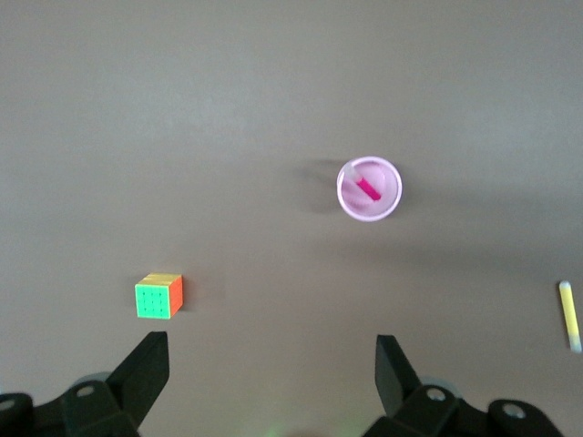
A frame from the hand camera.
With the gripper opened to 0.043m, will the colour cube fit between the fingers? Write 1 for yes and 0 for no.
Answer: 0
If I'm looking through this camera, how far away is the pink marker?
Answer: 0.48m
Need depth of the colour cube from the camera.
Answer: 0.59m
